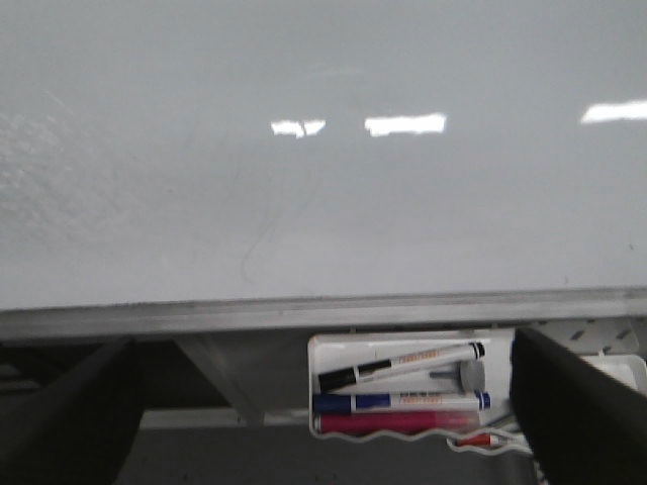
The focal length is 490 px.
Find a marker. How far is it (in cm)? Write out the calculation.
Location: (402, 364)
Edge pixels: (319, 383), (483, 347)
Size in pixels = sqrt((483 - 319)^2 + (383 - 347)^2) = 168 px
True size: about 14.2 cm
Distance from the camera = focal length * true size / size in pixels = 490 * 14.2 / 168 = 41.4 cm
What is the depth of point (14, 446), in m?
0.07
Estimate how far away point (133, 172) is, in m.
0.27
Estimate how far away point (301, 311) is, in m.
0.29
